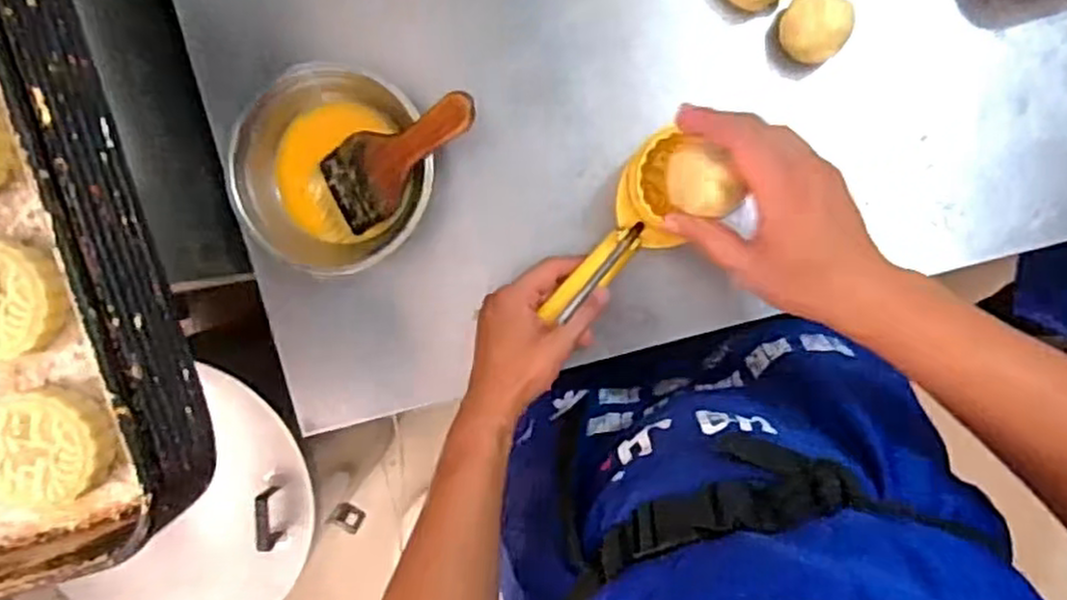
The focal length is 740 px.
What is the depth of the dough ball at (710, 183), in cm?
46.9
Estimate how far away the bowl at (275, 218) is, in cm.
62.3
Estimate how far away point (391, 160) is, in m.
0.584
